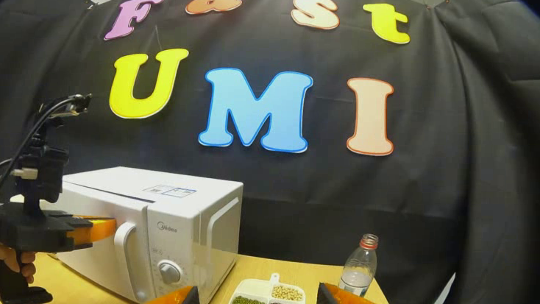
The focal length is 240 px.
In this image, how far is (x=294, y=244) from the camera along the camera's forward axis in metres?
0.675

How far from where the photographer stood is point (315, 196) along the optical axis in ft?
2.235

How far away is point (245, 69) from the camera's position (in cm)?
73.8

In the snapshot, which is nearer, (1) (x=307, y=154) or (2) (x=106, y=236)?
(2) (x=106, y=236)

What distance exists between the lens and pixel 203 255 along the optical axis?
0.332 meters

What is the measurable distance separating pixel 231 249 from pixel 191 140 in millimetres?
415

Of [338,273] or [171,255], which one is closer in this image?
[171,255]

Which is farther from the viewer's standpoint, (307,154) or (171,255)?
(307,154)

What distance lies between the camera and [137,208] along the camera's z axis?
29.2 cm

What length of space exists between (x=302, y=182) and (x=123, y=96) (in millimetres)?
739

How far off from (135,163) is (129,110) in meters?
0.222

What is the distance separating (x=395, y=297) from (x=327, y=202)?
1.601ft

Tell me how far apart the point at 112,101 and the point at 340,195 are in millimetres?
904

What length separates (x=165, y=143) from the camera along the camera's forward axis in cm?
73.6

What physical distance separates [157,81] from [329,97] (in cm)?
59.3

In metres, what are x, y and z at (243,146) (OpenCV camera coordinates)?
(-0.081, -0.019, 0.715)

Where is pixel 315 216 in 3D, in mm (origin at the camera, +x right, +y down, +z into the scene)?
(139, 217, 676)

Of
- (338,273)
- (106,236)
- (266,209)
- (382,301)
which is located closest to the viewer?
(106,236)

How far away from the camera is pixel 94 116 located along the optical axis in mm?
753

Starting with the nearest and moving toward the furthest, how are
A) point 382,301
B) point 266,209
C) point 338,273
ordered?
1. point 382,301
2. point 338,273
3. point 266,209

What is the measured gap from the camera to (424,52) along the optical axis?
699 millimetres

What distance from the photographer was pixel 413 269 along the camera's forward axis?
60.0cm

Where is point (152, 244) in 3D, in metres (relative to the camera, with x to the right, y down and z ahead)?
(-0.176, 0.149, 0.295)
